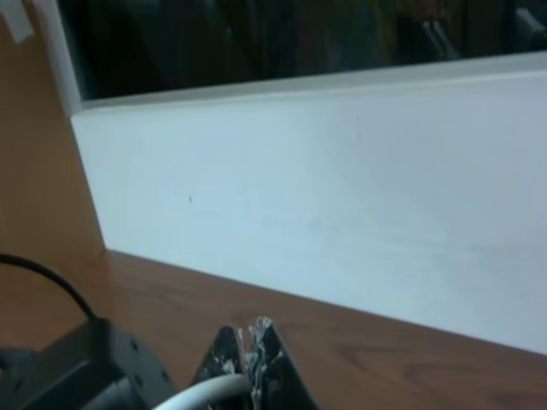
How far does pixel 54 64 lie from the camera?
934mm

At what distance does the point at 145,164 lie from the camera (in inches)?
33.93

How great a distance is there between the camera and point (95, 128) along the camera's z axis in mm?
911

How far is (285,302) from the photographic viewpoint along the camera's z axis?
756 mm

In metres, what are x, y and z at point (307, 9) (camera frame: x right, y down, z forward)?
(0.051, -0.305, 0.668)

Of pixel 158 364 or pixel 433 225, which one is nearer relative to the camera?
pixel 158 364

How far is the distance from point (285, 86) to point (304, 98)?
0.185 ft

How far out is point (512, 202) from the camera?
0.52 meters

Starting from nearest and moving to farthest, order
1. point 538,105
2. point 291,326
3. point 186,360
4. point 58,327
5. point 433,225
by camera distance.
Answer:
point 538,105 → point 433,225 → point 186,360 → point 291,326 → point 58,327

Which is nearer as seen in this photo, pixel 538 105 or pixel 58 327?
pixel 538 105

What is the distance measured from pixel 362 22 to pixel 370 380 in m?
0.50

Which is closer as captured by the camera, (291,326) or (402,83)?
(402,83)

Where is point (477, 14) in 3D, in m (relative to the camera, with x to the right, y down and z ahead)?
(0.259, -0.242, 0.563)

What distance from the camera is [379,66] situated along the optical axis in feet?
2.10

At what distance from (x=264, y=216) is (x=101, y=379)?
1.858ft

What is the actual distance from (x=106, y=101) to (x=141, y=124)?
178 millimetres

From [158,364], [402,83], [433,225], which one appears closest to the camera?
[158,364]

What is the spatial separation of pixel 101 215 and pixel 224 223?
41.7cm

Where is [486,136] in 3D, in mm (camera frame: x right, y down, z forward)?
(243, -78, 505)

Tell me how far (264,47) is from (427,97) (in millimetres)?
320

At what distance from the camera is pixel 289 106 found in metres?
0.63

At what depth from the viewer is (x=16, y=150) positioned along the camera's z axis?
88.0cm

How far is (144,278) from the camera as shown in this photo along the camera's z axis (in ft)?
2.95
